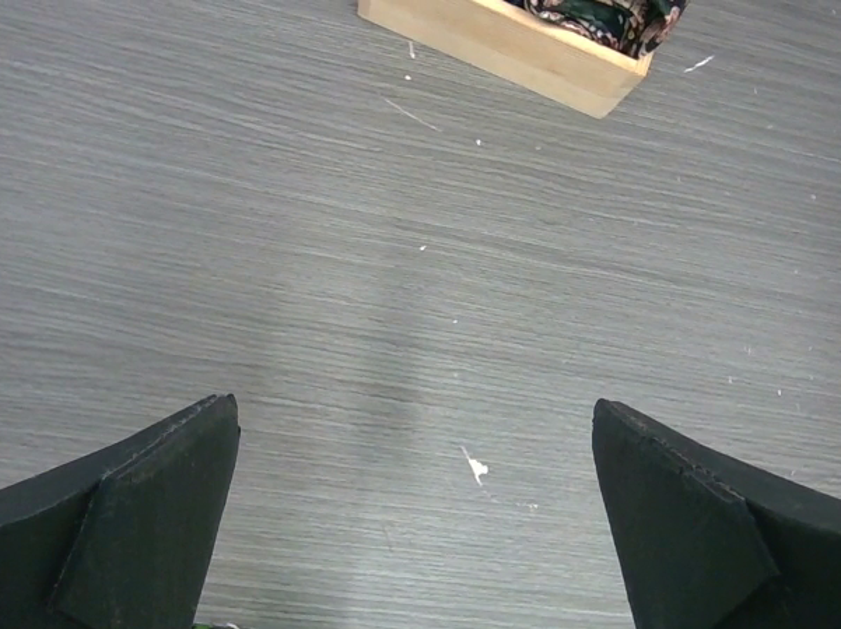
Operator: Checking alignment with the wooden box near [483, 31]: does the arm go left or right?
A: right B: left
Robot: A
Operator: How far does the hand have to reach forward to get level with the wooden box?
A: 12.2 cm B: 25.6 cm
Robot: B
